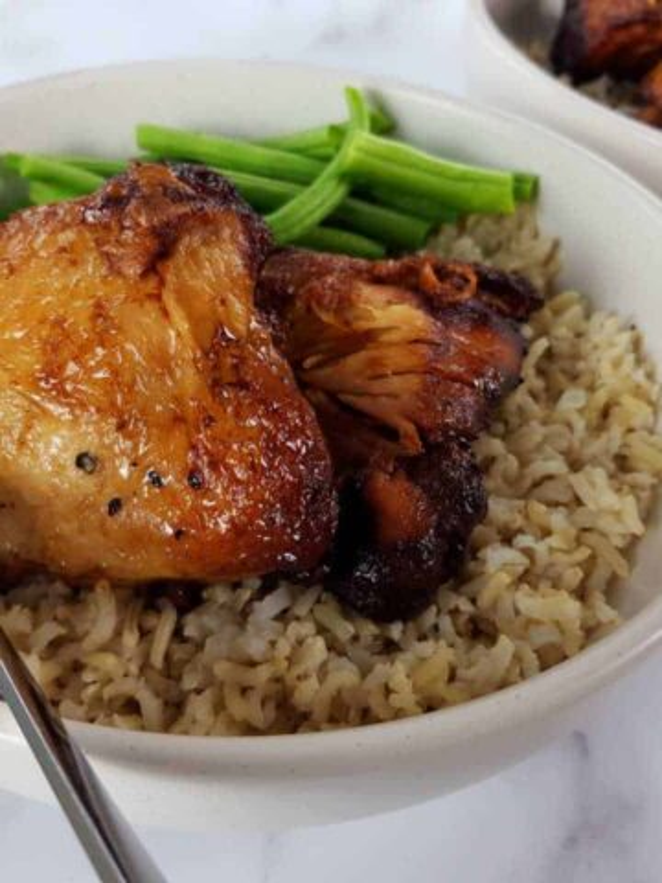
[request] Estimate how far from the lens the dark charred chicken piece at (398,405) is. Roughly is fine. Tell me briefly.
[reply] 37 cm, roughly.
